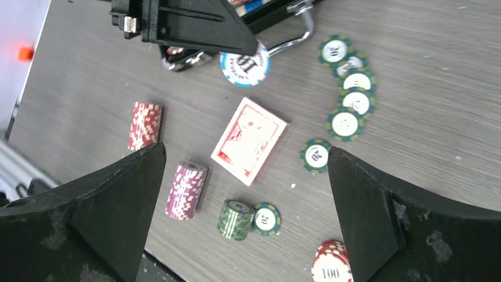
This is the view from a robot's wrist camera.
Query: Is 140mm more than the distance from the fingertips to the red chip roll at (147, 112)? True or false?
Result: False
Query: The gripper must shift which way to line up with the purple chip roll at (187, 181), left or right?
Result: Going by the photo, left.
Query: how far forward along the tool axis is the purple chip roll at (187, 181) relative to the finger tips
Give it in mm.
Result: 95mm in the pointing direction.
